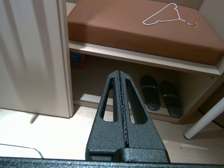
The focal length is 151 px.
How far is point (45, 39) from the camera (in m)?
0.516
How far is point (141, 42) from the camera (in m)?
0.633
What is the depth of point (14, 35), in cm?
51.3
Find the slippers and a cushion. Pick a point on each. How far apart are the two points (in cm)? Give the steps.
Slippers: pixel (172, 99), depth ≈ 91.5 cm
Cushion: pixel (117, 25), depth ≈ 62.2 cm
Difference in the image plane ≈ 49.0 cm
Depth difference = 91.5 - 62.2 = 29.3 cm
Straight-line distance = sqrt(difference in the image plane^2 + depth difference^2) = sqrt(49.0^2 + 29.3^2) = 57.1 cm
